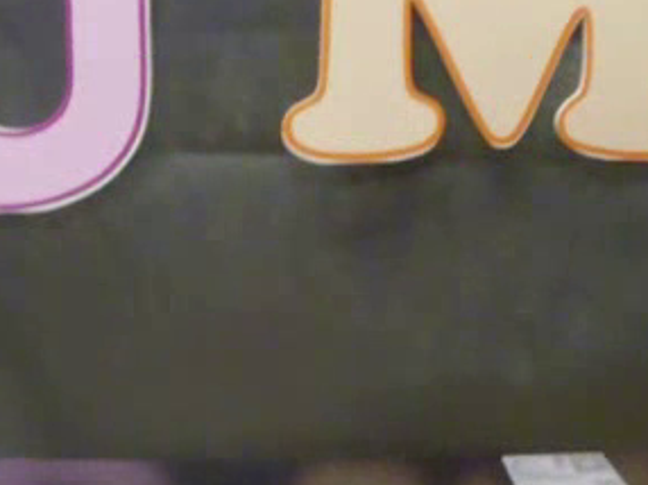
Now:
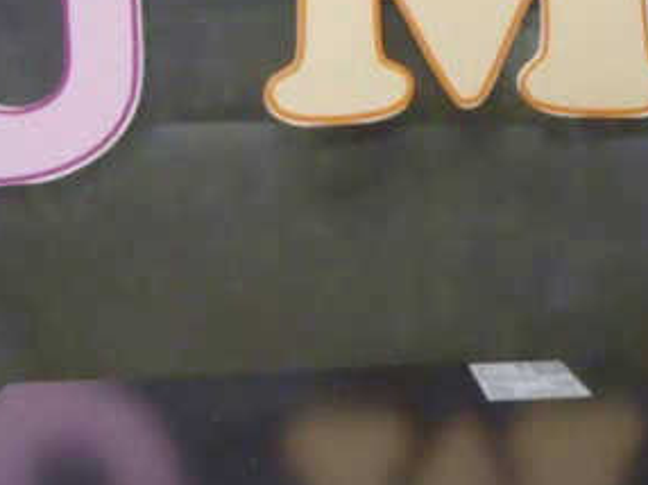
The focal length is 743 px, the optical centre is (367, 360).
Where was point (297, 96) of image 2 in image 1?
[318, 129]
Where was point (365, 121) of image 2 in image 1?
[391, 159]
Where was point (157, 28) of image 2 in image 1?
[168, 48]
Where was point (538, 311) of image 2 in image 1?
[563, 365]
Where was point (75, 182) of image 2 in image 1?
[77, 213]
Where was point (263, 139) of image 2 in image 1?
[280, 174]
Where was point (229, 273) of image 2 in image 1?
[239, 316]
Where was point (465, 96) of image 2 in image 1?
[499, 134]
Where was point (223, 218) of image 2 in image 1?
[233, 258]
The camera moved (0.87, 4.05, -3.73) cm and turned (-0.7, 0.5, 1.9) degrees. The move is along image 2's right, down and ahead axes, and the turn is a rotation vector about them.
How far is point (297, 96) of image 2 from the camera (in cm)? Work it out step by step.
Match in image 1: (318, 129)
Lens distortion: too large to triangulate
Depth by eye ≈ 55.6 cm
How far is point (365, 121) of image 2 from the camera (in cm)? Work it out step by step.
Match in image 1: (391, 159)
Lens distortion: too large to triangulate
Depth by eye ≈ 56.9 cm
